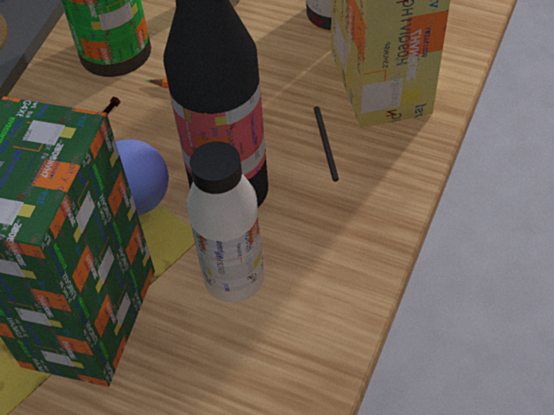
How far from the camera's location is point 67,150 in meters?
0.442

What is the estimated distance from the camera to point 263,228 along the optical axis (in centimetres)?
61.1

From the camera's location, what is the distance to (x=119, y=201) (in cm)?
50.0

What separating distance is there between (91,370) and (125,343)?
1.47 inches

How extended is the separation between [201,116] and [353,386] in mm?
200

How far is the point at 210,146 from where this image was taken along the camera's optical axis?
492 mm

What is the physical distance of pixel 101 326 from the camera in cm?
50.7

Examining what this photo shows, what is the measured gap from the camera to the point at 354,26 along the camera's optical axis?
0.614 metres

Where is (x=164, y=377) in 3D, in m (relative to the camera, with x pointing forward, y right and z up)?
(0.544, -0.074, -0.112)

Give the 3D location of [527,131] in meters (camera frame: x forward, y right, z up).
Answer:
(1.445, 0.438, 0.132)

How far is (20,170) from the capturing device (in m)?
0.435

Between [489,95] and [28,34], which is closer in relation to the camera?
[28,34]

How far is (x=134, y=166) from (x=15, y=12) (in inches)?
10.25

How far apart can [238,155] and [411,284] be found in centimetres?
83.2

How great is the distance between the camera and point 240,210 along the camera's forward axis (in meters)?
0.501

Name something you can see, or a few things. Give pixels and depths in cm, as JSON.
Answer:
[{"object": "box", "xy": [67, 242], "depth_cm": 43.6}, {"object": "bottle", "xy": [225, 223], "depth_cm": 50.2}]

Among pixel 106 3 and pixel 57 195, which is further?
pixel 106 3

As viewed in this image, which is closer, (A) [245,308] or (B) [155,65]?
(A) [245,308]
